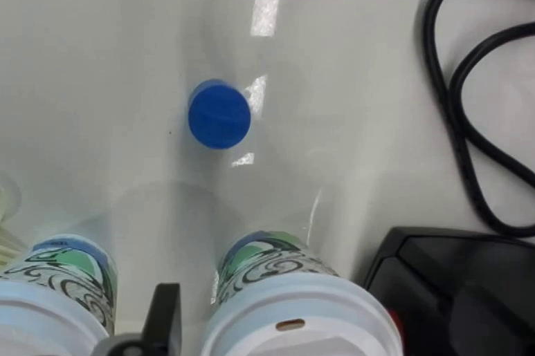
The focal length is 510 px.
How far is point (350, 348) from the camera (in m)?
0.206
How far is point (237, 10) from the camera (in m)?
0.276
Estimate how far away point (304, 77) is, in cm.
29.0
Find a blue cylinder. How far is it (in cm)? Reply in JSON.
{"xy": [219, 117], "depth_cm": 23.7}
